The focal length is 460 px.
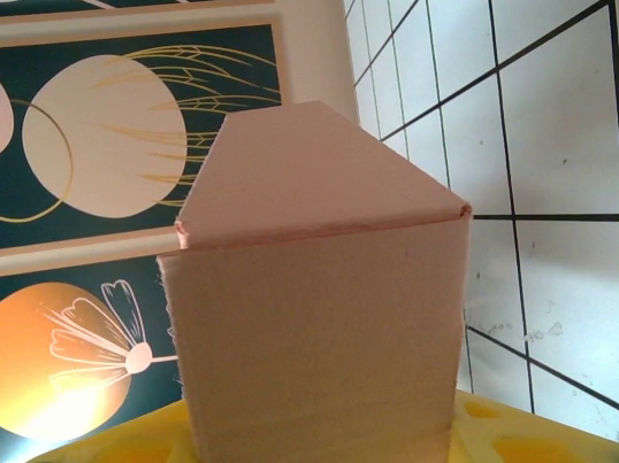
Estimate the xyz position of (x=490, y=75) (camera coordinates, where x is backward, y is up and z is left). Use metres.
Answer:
(-0.313, 0.108, -0.125)

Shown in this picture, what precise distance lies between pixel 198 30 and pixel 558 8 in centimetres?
62.8

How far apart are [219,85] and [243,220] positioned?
0.741 m

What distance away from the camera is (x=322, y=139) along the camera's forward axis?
0.115m

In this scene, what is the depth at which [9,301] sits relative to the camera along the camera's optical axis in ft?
2.385

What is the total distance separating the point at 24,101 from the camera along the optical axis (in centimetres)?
72.1

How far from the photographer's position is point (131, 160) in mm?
743

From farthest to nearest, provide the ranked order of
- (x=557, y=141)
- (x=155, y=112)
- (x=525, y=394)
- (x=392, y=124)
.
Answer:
(x=155, y=112)
(x=392, y=124)
(x=525, y=394)
(x=557, y=141)

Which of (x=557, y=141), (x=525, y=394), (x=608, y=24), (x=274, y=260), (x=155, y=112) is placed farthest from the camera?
(x=155, y=112)

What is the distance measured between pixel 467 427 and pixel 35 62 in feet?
2.770

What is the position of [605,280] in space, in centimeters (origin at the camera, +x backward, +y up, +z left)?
(-22.8, -2.6, -15.3)

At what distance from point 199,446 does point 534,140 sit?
271 mm

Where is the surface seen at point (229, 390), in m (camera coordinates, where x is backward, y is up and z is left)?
(-0.065, -0.023, 0.011)

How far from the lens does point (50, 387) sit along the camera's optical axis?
736 mm

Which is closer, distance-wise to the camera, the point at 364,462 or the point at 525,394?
the point at 364,462

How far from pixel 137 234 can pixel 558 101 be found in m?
0.655

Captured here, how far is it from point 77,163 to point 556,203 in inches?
27.70

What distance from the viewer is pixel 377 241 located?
0.197 ft

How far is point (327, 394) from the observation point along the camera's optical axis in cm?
6.7

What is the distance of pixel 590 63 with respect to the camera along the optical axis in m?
0.220

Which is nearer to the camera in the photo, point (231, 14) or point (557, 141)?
point (557, 141)

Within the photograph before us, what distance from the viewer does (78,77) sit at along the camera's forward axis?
72.9cm

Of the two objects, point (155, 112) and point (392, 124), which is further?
point (155, 112)
